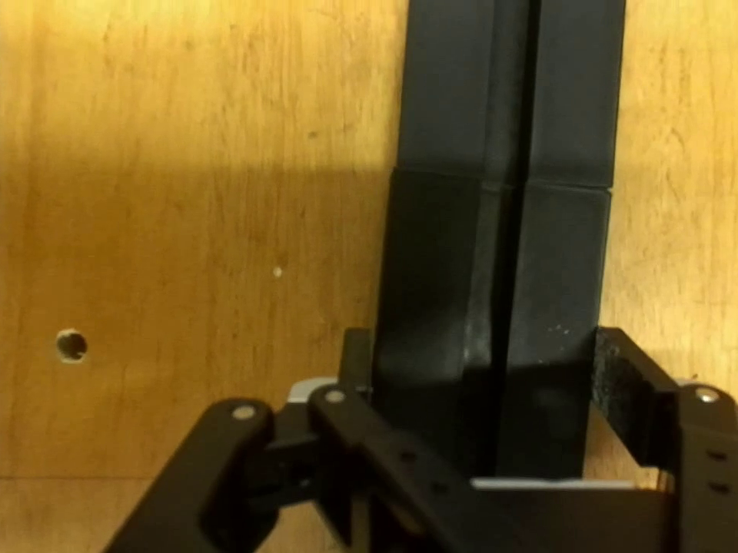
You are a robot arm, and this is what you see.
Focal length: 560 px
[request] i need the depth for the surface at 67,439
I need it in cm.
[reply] 17.7 centimeters
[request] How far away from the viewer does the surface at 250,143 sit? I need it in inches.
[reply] 7.0 inches
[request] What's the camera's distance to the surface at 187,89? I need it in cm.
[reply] 17.8 centimeters
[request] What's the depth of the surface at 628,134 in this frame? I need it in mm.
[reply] 179 millimeters
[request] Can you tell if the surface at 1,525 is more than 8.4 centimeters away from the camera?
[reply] Yes
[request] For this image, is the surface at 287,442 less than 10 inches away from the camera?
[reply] Yes
